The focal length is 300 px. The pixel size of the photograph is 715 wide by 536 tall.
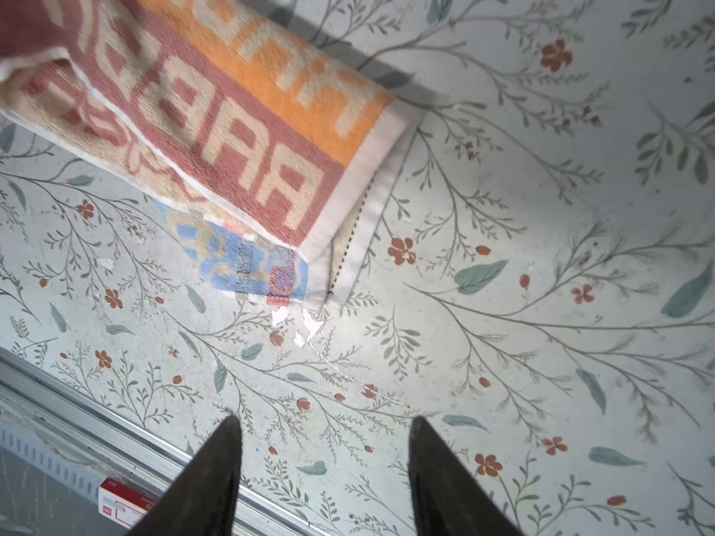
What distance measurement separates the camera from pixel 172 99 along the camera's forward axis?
0.168 m

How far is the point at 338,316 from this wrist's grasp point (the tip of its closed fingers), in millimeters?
129

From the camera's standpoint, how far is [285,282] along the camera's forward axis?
218 millimetres

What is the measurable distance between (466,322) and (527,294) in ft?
0.131

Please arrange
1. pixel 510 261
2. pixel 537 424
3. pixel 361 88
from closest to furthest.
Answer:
pixel 361 88 → pixel 510 261 → pixel 537 424

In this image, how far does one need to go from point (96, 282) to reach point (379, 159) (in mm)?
263

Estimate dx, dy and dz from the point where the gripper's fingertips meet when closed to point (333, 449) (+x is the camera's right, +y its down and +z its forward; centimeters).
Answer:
(-1.0, 9.2, 15.6)

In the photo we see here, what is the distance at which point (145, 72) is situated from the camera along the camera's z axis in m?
0.160

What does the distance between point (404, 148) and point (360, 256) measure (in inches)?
2.74

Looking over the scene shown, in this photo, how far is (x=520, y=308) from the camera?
0.205m

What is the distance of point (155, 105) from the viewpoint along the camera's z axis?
0.164 m

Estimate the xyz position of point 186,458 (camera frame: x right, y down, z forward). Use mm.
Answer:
(-166, 172, 277)

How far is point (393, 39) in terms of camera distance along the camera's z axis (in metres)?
0.176

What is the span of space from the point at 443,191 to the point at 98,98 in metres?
0.222

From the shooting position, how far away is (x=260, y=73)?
0.160m

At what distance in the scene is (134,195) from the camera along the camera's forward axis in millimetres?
220

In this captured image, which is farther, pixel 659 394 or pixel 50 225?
pixel 50 225

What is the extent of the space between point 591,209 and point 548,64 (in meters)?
0.078

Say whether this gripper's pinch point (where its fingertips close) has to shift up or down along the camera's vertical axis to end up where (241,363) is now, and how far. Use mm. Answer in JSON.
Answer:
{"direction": "down", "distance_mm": 26}

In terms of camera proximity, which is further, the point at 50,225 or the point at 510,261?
the point at 50,225

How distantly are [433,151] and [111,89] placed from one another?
19.6 cm

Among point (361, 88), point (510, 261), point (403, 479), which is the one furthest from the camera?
point (403, 479)

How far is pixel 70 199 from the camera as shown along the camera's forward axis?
0.741 ft

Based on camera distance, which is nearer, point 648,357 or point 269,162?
point 269,162

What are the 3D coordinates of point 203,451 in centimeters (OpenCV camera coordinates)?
(-3.9, 4.3, 7.3)

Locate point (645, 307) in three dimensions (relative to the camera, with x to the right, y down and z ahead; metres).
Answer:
(0.167, 0.022, 0.196)

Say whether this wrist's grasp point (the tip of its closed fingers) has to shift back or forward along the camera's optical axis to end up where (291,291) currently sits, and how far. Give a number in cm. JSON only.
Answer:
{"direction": "forward", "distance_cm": 12.5}
